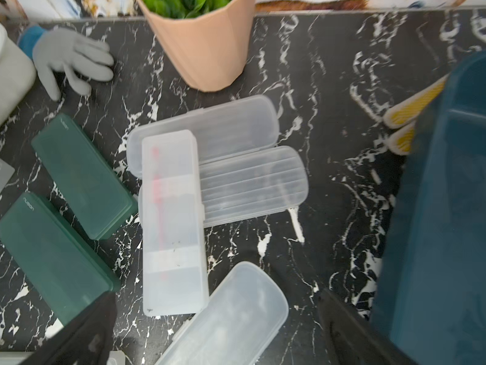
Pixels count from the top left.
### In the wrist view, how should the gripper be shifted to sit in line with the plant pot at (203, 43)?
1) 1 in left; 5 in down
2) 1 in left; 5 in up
2) 1 in left; 5 in up

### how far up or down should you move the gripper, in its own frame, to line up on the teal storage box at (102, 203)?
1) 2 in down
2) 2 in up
1) 2 in down

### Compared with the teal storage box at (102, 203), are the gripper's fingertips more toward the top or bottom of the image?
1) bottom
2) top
1) bottom

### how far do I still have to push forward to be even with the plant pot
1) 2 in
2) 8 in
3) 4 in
2) 8 in

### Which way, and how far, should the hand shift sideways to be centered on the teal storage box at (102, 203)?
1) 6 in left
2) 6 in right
1) 6 in left

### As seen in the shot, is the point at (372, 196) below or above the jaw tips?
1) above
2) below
1) above

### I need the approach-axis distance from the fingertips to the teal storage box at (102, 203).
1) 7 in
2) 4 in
1) 7 in

